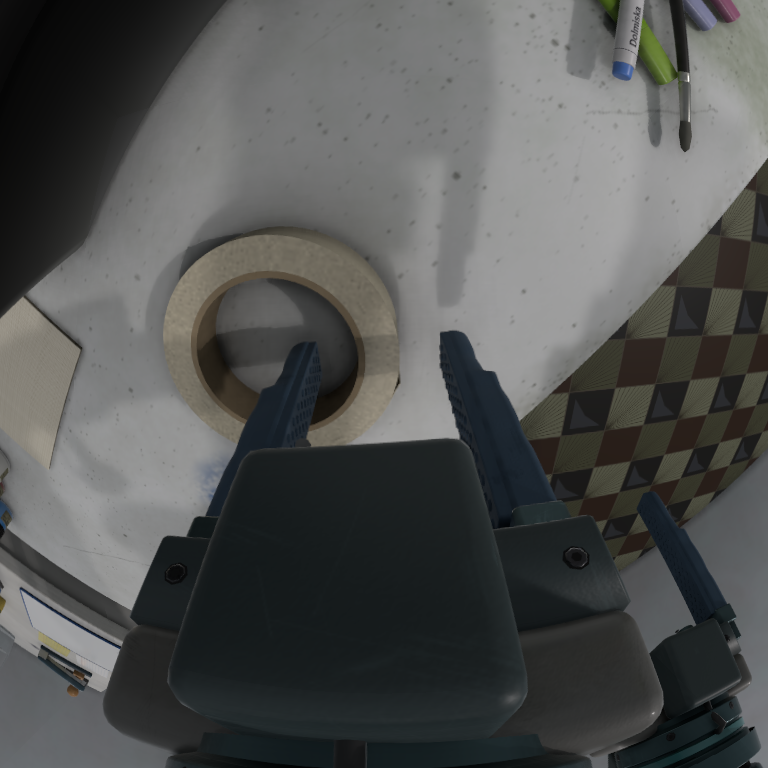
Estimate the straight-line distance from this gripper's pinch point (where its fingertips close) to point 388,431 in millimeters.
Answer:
67

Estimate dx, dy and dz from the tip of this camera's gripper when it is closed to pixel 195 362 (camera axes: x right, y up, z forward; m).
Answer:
(-0.087, -0.003, 0.003)

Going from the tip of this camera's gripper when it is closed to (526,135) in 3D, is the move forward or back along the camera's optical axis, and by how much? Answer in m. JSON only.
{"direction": "back", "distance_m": 0.026}

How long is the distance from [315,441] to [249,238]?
0.336ft

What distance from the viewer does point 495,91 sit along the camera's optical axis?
13.3cm

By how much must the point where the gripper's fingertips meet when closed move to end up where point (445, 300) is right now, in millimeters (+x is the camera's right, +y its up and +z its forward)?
(31, 27, 15)

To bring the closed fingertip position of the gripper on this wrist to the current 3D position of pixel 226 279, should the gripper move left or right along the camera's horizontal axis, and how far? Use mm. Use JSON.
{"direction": "left", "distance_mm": 64}

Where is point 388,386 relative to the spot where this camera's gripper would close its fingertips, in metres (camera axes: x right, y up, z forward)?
(0.004, -0.014, 0.010)

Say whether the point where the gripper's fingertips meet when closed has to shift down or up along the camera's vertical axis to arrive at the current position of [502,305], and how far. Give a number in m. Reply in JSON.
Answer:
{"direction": "up", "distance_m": 0.025}

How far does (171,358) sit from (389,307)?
0.348ft

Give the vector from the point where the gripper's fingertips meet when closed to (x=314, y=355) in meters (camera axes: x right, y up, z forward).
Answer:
(-0.026, -0.001, -0.010)

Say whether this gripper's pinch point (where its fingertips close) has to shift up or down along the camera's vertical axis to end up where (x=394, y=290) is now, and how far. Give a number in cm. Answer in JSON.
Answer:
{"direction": "up", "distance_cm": 3.1}

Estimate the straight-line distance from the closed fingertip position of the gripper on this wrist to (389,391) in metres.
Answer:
0.020

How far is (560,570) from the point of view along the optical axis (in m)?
0.053

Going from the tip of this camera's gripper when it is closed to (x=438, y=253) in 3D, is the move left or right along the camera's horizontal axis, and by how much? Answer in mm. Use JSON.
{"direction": "right", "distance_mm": 27}

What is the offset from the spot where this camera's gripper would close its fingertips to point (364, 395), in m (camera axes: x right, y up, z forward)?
(-0.007, -0.018, 0.012)

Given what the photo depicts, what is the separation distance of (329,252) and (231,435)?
0.107 metres

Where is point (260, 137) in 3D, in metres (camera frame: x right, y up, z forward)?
(-0.054, 0.108, 0.143)

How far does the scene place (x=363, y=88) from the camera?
13.3 centimetres

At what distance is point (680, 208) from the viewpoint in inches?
6.01
